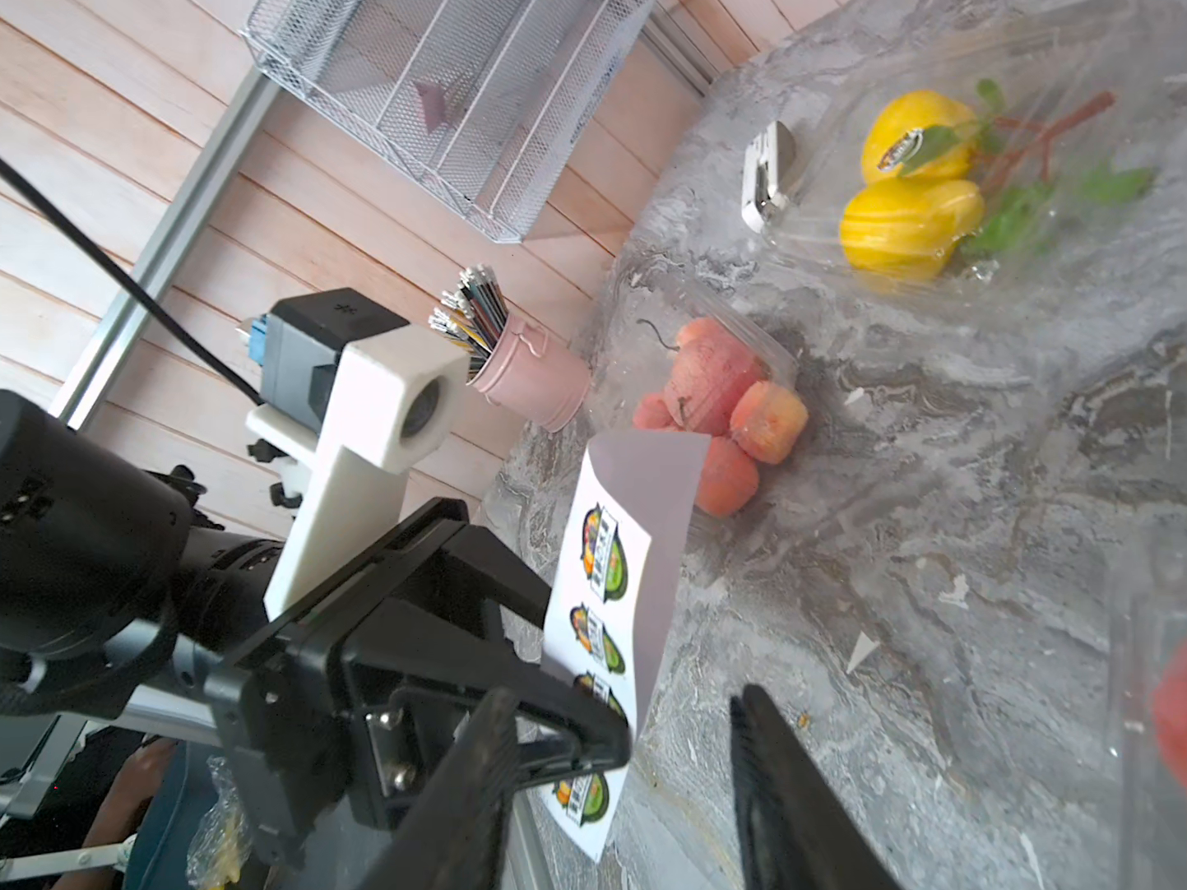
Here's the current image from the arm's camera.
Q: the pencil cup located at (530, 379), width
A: About 11.0 cm
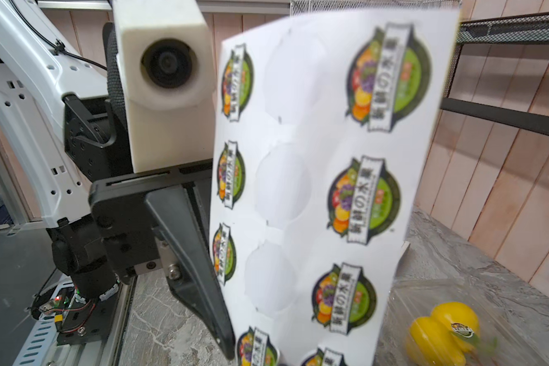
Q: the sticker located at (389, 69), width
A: About 1.7 cm
